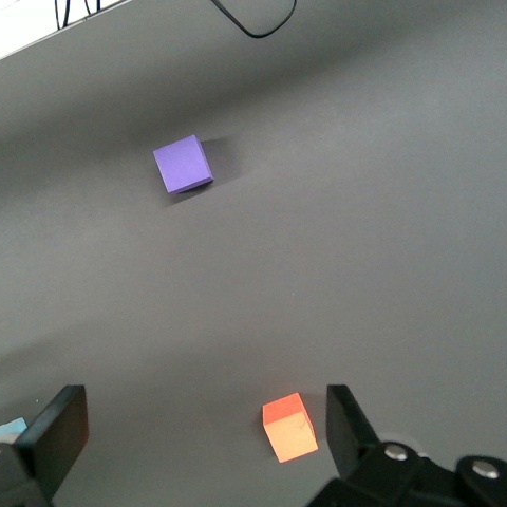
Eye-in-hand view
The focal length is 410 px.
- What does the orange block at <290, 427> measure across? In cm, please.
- 6.7 cm
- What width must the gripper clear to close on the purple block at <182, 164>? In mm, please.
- 66 mm
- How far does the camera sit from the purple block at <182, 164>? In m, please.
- 0.553 m
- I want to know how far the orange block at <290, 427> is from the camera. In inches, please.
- 23.1 in
